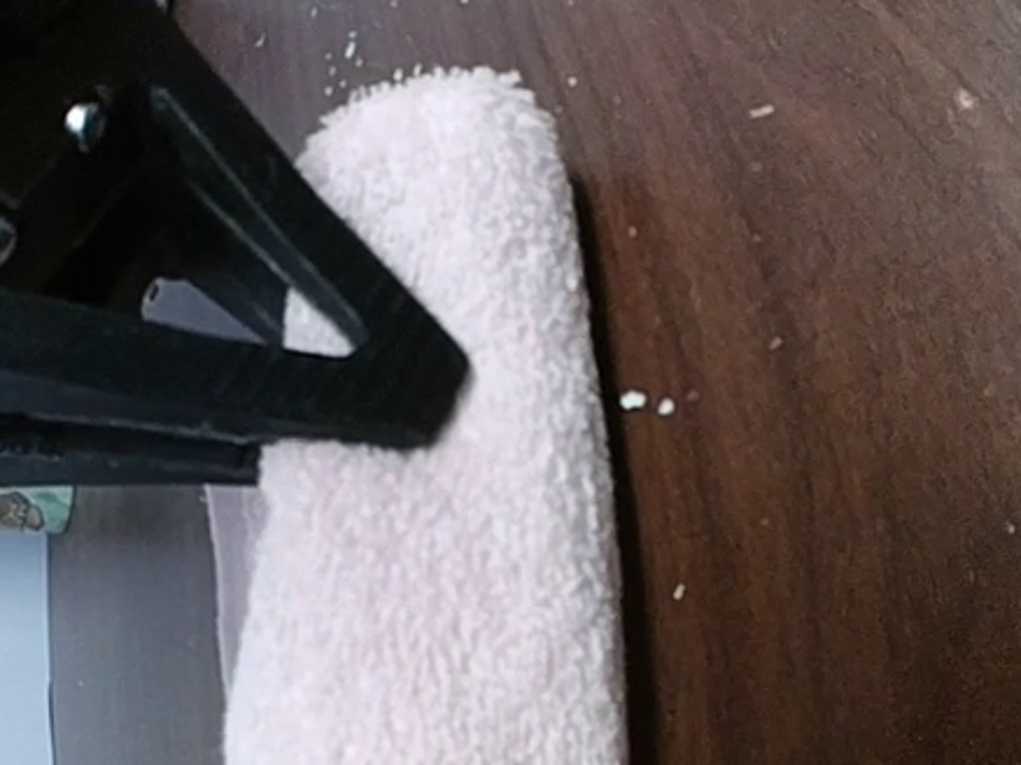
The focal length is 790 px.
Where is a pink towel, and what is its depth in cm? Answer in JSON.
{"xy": [425, 717], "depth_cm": 9.0}
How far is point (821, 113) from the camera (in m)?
0.095
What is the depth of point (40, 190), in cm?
8.8
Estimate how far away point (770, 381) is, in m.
0.103
